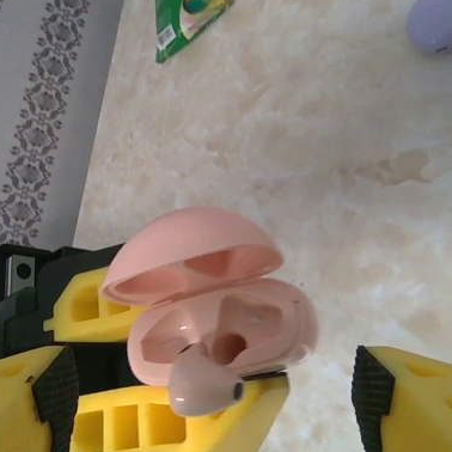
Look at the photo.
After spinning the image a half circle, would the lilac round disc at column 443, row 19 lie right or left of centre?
Left
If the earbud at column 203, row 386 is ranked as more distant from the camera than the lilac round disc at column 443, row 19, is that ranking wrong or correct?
Wrong
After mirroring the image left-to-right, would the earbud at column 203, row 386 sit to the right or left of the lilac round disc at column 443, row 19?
Right
